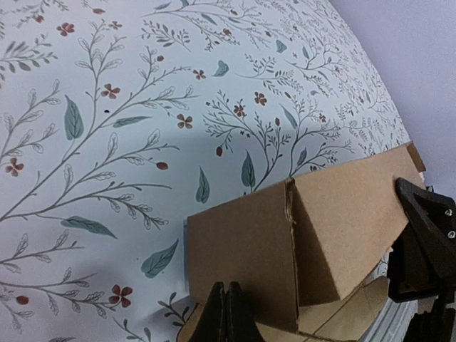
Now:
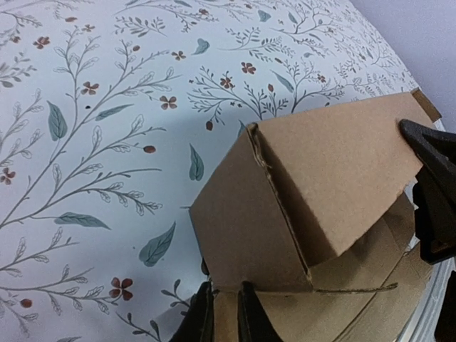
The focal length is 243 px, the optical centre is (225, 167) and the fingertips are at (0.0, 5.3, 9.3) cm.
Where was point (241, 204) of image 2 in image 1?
[253, 241]
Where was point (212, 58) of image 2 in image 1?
[229, 83]
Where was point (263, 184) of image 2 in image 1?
[284, 234]
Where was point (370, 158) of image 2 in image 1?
[371, 215]
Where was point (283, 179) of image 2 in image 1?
[307, 233]
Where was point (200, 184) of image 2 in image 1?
[205, 207]
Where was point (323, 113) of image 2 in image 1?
[341, 171]
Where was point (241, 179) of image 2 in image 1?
[261, 221]
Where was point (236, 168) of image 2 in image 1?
[258, 209]
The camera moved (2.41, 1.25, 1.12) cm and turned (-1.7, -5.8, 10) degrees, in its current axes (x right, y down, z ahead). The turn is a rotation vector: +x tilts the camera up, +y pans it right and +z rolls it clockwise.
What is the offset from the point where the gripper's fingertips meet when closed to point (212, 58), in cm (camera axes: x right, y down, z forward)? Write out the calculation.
In image 1: (229, 83)
Lens distortion: small
Corrected for the turn = (229, 83) rotated by (1.7, 5.8, -10) degrees = (238, 73)
Disparity in x = 238 - 212 = 26 px
Pixels from centre = 238 - 225 = 13 px
Depth = (focal length · move right - pixels from centre · move ahead) / disparity = (243 · 2.41 - 13 · 1.12) / 26 = (585.63 - 14.56) / 26 = 571.07 / 26 = 22.0 cm
Right of the camera ≈ -1.3 cm
Down from the camera ≈ -10.6 cm
Offset = (right, down, depth) - fingertips = (-1.3, -10.6, 22.0) - (0.0, 5.3, 9.3) = (-1.3, -15.9, 12.7) cm
Between the fingers? no
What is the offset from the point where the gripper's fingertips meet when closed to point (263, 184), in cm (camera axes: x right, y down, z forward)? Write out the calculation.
In image 1: (284, 234)
Lens distortion: too large to triangulate
Estimated depth ≈ 7.9 cm
Right of the camera = (x - centre x) · depth / focal length = (263 - 225) · 7.9 / 243 = 1.2 cm
Down from the camera = (y - centre y) · depth / focal length = (184 - 167) · 7.9 / 243 = 0.6 cm
Offset = (right, down, depth) - fingertips = (1.2, 0.6, 7.9) - (0.0, 5.3, 9.3) = (1.2, -4.7, -1.4) cm
Between the fingers? no
